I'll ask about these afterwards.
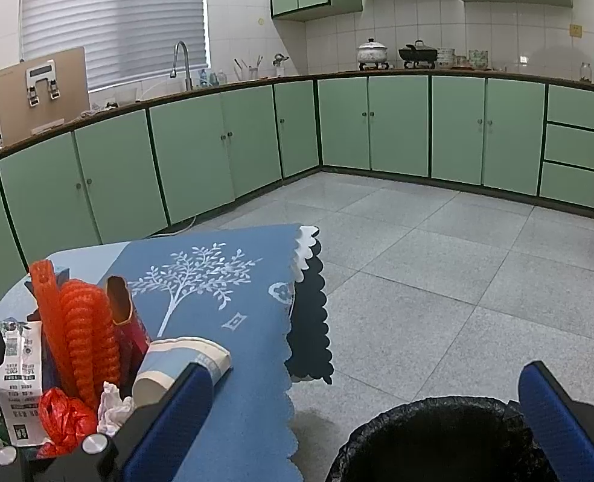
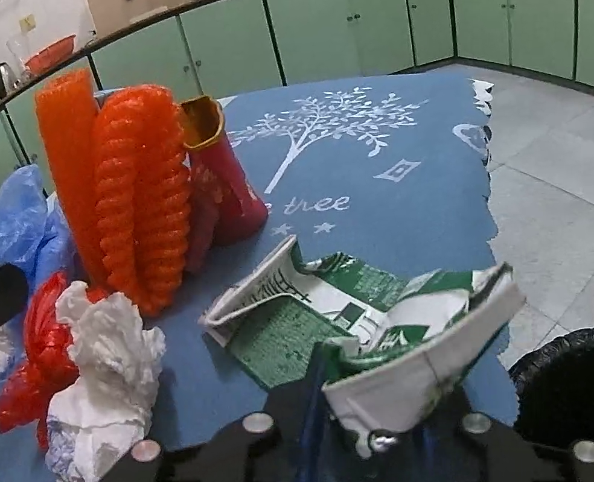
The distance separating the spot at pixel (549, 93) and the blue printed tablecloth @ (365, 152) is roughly 194.0 cm.
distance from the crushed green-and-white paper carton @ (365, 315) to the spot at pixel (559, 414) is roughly 38.7 cm
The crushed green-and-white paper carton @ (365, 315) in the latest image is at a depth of 14.1 cm.
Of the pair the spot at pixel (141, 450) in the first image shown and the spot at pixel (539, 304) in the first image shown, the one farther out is the spot at pixel (539, 304) in the first image shown.
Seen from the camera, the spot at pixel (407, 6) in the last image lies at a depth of 189.0 cm.
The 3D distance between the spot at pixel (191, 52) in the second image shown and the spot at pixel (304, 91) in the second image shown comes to 137.3 cm.
